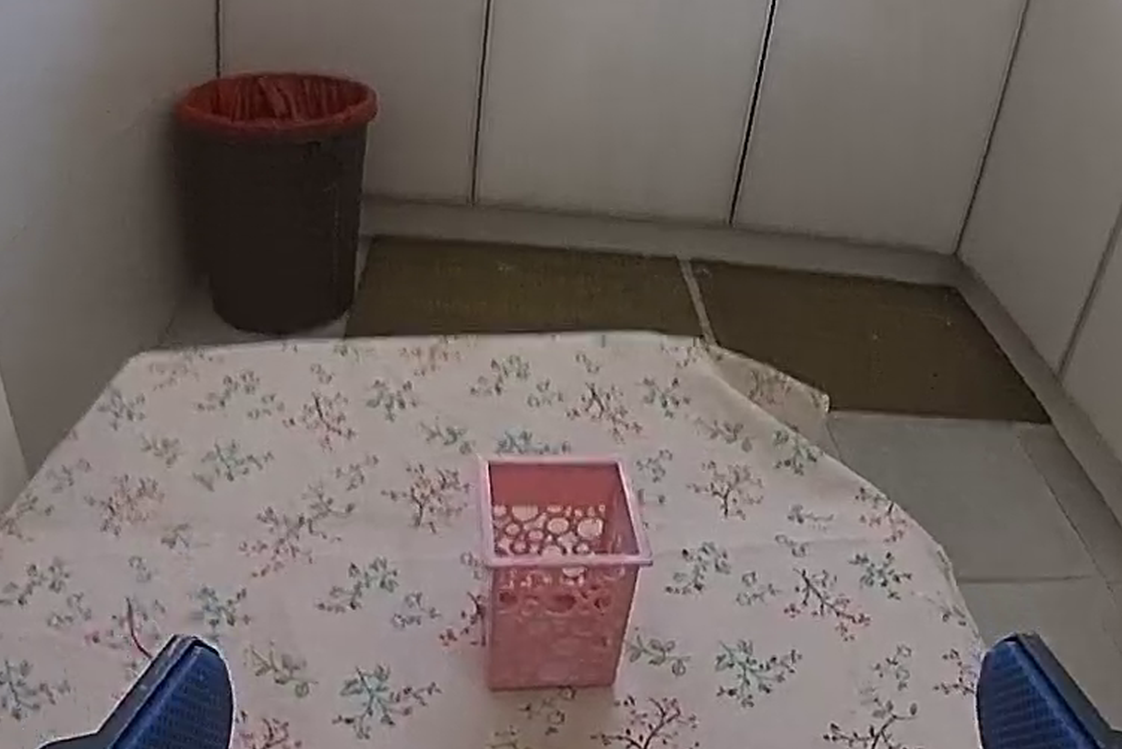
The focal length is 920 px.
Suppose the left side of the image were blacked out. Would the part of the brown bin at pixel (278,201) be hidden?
yes

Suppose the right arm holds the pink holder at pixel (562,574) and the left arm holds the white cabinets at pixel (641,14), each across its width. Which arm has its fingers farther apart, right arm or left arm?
left arm

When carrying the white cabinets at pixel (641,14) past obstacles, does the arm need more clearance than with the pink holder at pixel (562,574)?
yes

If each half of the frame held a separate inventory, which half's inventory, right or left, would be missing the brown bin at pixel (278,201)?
right

